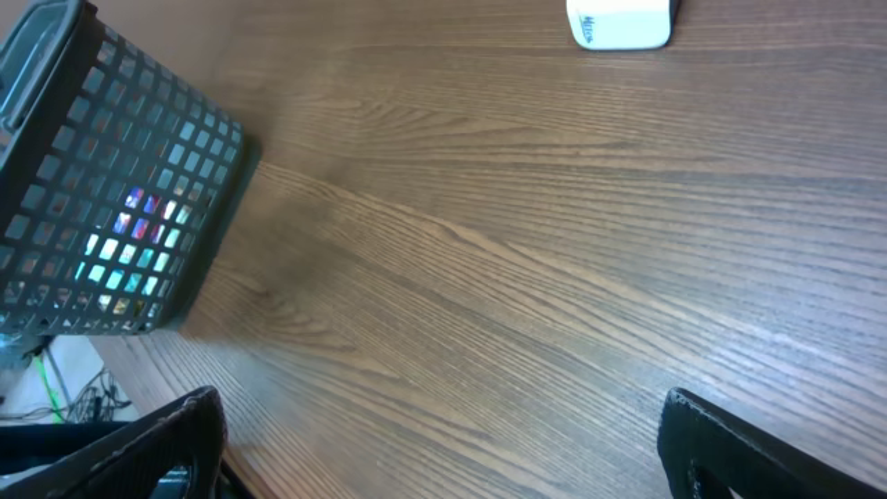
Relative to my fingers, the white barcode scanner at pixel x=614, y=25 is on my right.
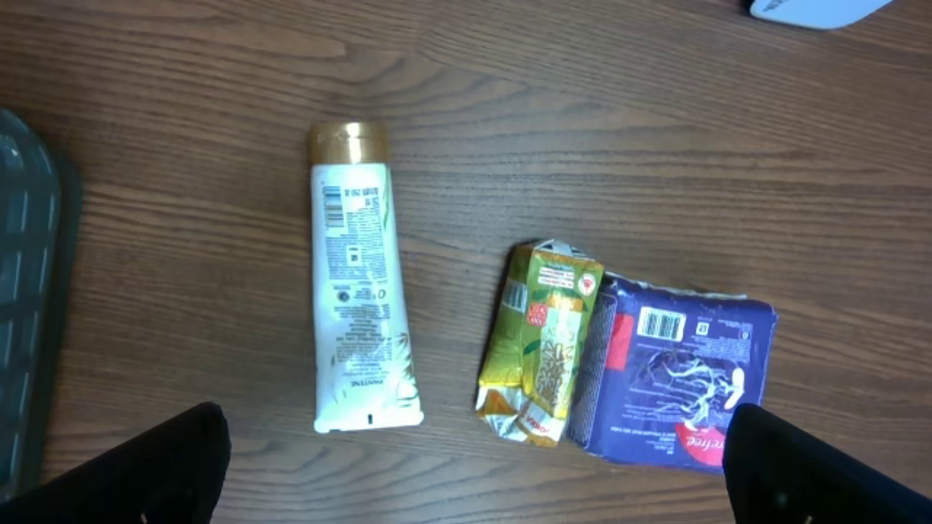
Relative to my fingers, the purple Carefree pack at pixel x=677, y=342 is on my right.
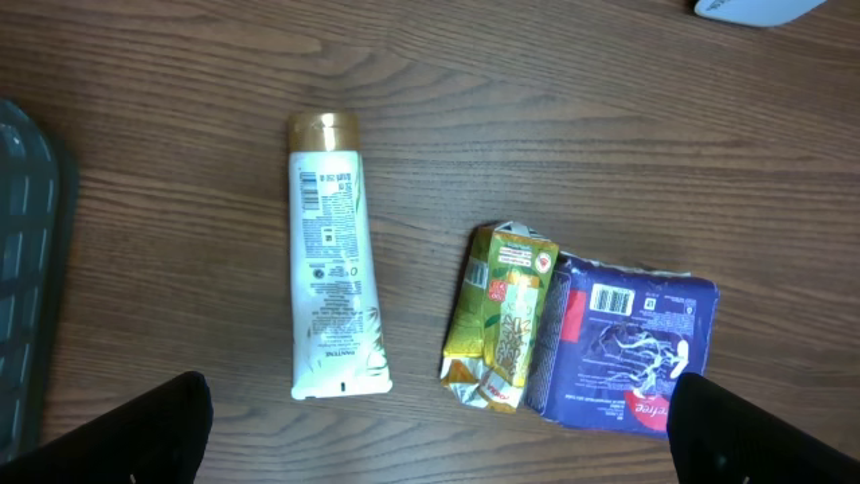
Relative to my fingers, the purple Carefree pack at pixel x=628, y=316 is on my right.
